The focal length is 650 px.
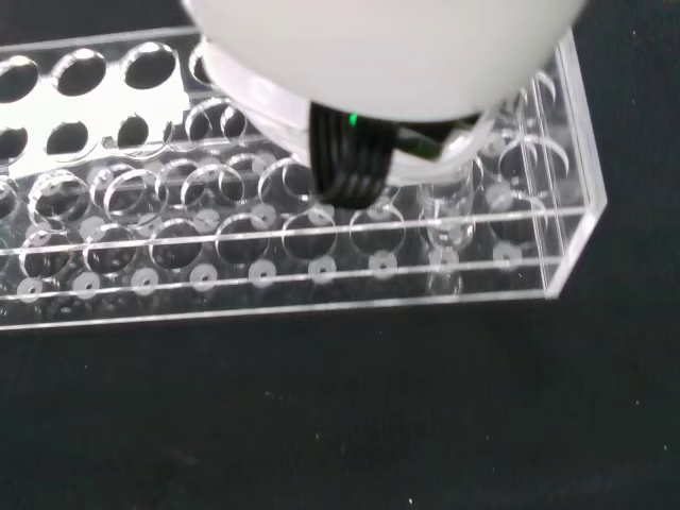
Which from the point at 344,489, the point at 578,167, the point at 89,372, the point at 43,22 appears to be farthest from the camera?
the point at 43,22

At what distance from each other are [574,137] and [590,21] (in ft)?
0.439

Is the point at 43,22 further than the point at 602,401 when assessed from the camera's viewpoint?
Yes

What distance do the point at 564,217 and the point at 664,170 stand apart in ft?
0.283

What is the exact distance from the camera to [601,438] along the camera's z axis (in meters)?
0.224

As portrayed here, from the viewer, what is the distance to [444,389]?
236mm

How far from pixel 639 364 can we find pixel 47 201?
24.3 cm

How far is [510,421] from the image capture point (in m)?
0.229

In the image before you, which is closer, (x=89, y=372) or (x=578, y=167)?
(x=578, y=167)

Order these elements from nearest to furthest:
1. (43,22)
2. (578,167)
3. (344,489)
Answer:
(578,167), (344,489), (43,22)

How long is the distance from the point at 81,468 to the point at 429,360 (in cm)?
13.2

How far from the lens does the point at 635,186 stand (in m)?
0.263

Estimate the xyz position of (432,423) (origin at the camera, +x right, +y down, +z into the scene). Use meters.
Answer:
(0.032, 0.060, 0.231)

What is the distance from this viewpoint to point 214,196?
0.273 m

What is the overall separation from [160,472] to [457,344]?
116mm

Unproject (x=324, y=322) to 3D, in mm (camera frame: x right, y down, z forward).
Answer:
(-7, 26, 251)

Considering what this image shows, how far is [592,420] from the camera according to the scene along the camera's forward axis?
227mm

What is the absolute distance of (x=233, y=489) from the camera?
22.8 cm

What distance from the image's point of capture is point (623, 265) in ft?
0.819

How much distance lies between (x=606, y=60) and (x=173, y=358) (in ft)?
0.739

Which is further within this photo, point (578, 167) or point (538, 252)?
point (538, 252)

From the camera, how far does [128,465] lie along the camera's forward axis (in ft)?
0.771

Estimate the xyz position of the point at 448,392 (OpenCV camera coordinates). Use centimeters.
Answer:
(3.8, 5.0, 23.5)
